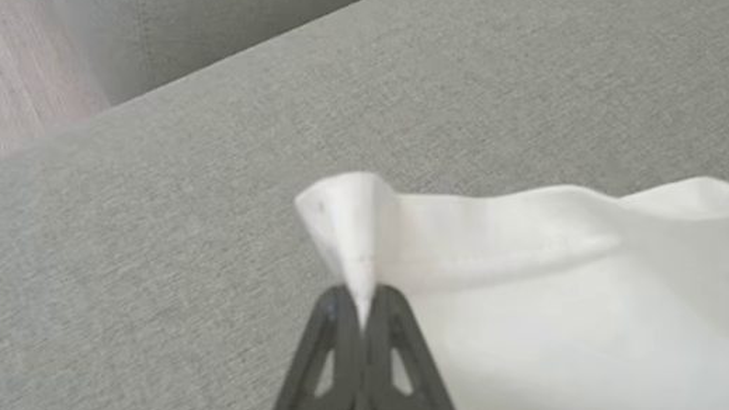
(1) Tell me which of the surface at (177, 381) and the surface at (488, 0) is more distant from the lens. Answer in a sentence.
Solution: My answer is the surface at (488, 0).
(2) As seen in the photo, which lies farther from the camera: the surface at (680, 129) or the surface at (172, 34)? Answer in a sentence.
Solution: The surface at (172, 34) lies farther out.
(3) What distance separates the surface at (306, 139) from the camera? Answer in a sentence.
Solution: I'd estimate 297 millimeters.
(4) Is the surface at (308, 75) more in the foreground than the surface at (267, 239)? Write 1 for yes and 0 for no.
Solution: 0
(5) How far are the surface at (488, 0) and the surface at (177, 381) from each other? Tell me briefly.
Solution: Close to 236 millimeters.
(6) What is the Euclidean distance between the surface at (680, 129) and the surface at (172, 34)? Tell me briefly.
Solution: Close to 332 millimeters.
